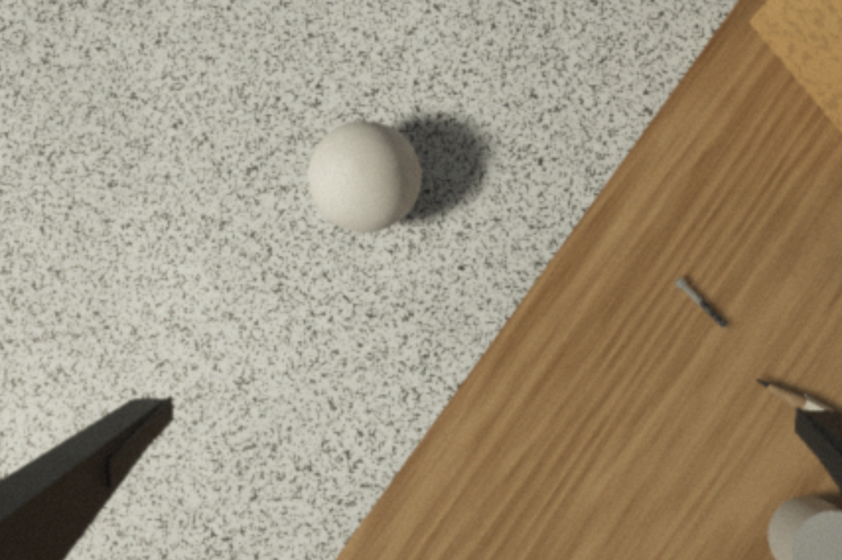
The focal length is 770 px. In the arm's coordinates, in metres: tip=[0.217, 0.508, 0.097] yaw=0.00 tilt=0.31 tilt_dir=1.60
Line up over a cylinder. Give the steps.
Cylinder: pixel (819, 537)
Going straight down, the gripper lands at: (487, 358)
Gap right in the picture ≈ 0.116 m
Gap up in the picture ≈ -0.058 m
Picture right, in the arm's axes = (cos(yaw), sin(yaw)) = (cos(0.00), sin(0.00)) = (1.000, 0.000)
Picture up, in the arm's axes = (-sin(yaw), cos(yaw)) = (0.000, 1.000)
Move = gap right × picture right + gap up × picture up = 0.116 × (1.000, 0.000) + (-0.058) × (0.000, 1.000) = (0.116, -0.058) m
Target = tip + move = (0.217, 0.508) + (0.116, -0.058) = (0.333, 0.450) m
Distance to move = √(0.116² + (-0.058)²) = 0.130 m
Already lined up (within 0.02 m)? 0.130 ≥ 0.02, so no
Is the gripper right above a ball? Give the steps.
Ball: pixel (363, 176)
Going straight down, the gripper lands at: (487, 358)
Gap right in the picture ≈ -0.045 m
Gap up in the picture ≈ 0.064 m
Picture right, in the arm's axes = (cos(yaw), sin(yaw)) = (cos(0.00), sin(0.00)) = (1.000, 0.000)
Picture up, in the arm's axes = (-sin(yaw), cos(yaw)) = (0.000, 1.000)
Move = gap right × picture right + gap up × picture up = -0.045 × (1.000, 0.000) + 0.064 × (0.000, 1.000) = (-0.045, 0.064) m
Target = tip + move = (0.217, 0.508) + (-0.045, 0.064) = (0.172, 0.572) m
Distance to move = √((-0.045)² + 0.064²) = 0.078 m
Lined up (within 0.02 m)? 0.078 ≥ 0.02, so no
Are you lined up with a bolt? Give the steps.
Bolt: pixel (701, 302)
Going straight down, the gripper lands at: (487, 358)
Gap right in the picture ≈ 0.083 m
Gap up in the picture ≈ 0.023 m
Picture right, in the arm's axes = (cos(yaw), sin(yaw)) = (cos(0.00), sin(0.00)) = (1.000, 0.000)
Picture up, in the arm's axes = (-sin(yaw), cos(yaw)) = (0.000, 1.000)
Move = gap right × picture right + gap up × picture up = 0.083 × (1.000, 0.000) + 0.023 × (0.000, 1.000) = (0.083, 0.023) m
Target = tip + move = (0.217, 0.508) + (0.083, 0.023) = (0.300, 0.531) m
Distance to move = √(0.083² + 0.023²) = 0.086 m
Lined up (within 0.02 m)? 0.086 ≥ 0.02, so no
